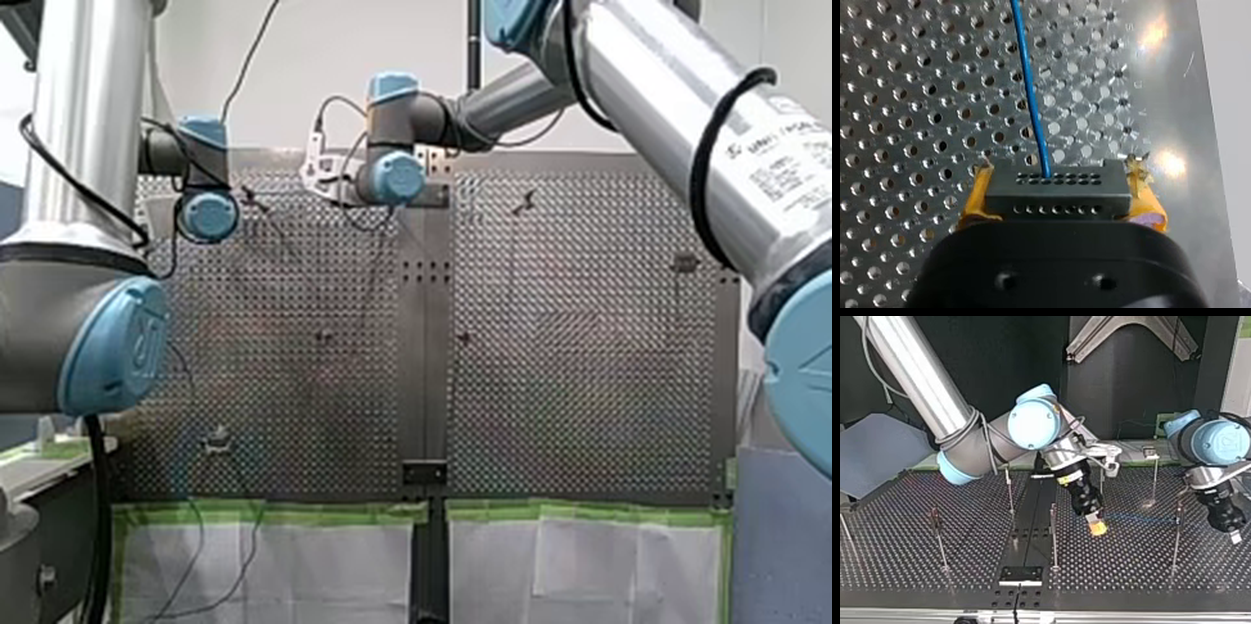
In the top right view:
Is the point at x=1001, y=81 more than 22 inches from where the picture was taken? nope
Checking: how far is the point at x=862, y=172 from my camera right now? The camera sees the point at x=862, y=172 at a depth of 11.0 inches.
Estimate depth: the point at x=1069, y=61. The point at x=1069, y=61 sits 11.1 inches from the camera.
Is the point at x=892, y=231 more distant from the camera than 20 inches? nope
